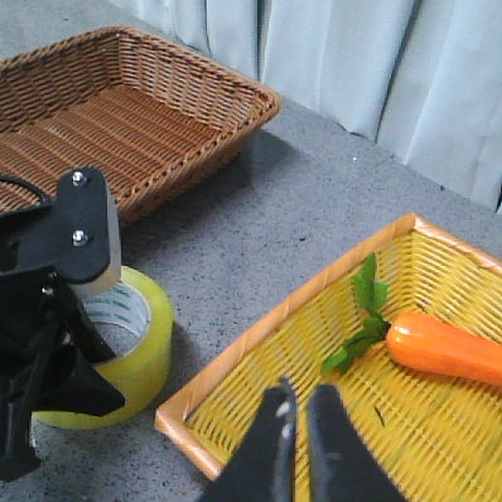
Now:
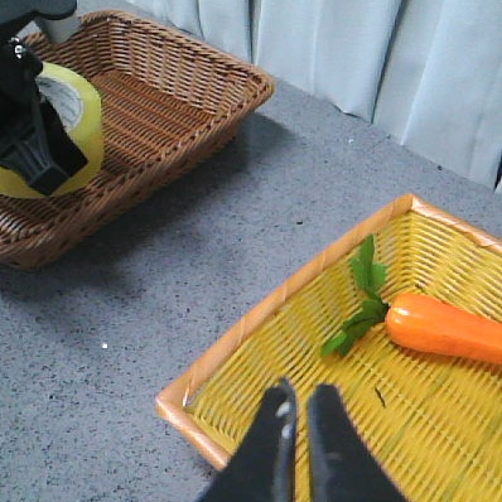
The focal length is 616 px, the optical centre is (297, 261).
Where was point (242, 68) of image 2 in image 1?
[249, 86]
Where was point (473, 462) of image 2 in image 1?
[471, 482]
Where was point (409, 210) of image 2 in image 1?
[411, 229]
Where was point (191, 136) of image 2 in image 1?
[196, 152]
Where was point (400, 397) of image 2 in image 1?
[399, 416]
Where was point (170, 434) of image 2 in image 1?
[169, 448]
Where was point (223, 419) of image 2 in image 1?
[223, 434]
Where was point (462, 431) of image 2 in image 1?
[460, 452]
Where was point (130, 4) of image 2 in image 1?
[140, 20]
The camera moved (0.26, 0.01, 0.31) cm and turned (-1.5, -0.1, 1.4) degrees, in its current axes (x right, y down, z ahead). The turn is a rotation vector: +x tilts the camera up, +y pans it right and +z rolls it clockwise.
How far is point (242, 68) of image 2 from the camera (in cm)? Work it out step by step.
Match in image 1: (249, 86)
Lens distortion: small
Without the rotation = (249, 86) rotated by (1.5, 0.1, -1.4) degrees = (245, 70)
Parallax in x = 245 - 242 = 3 px, too small to triangulate
Depth: about 62.5 cm
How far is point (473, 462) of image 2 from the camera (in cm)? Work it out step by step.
Match in image 1: (471, 482)
Lens distortion: small
Without the rotation = (471, 482) rotated by (1.5, 0.1, -1.4) degrees = (476, 460)
Parallax in x = 476 - 473 = 3 px, too small to triangulate
Depth: about 41.0 cm
